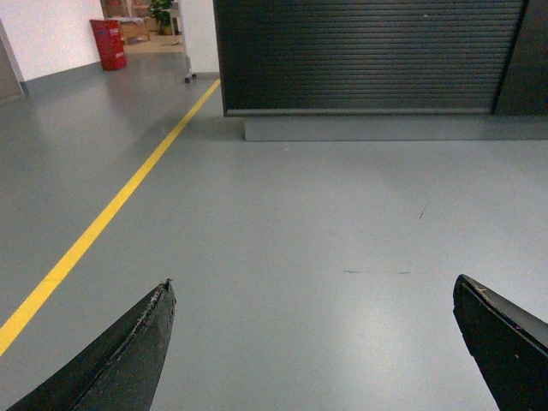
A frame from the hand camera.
What's the distance from my viewpoint to the spot at (518, 17), in m?
1.49 metres
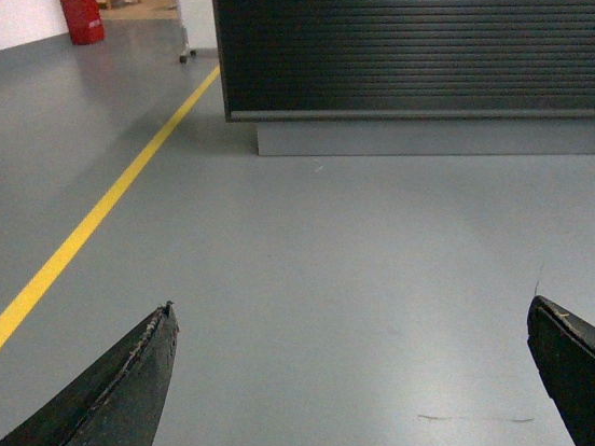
What's the distance from my viewpoint to the spot at (376, 308), in m?
0.90 metres
